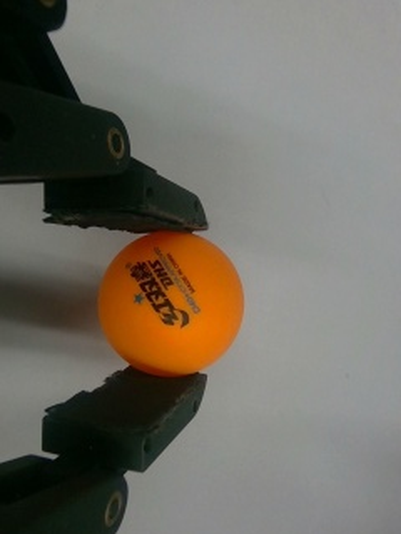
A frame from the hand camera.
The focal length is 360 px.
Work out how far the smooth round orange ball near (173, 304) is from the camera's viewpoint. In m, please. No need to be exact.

0.08 metres

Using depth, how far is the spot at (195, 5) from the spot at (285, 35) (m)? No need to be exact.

0.05 metres

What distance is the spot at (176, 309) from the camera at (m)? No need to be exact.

0.08 metres

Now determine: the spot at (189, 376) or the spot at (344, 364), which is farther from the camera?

The spot at (344, 364)

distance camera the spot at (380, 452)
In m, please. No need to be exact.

0.18 metres

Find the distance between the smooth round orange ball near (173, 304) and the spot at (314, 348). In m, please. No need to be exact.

0.12 metres

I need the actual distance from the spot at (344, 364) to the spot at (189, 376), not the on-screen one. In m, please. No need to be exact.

0.11 metres

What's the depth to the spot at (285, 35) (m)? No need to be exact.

0.19 metres

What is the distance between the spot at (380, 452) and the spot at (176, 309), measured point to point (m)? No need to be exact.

0.16 metres

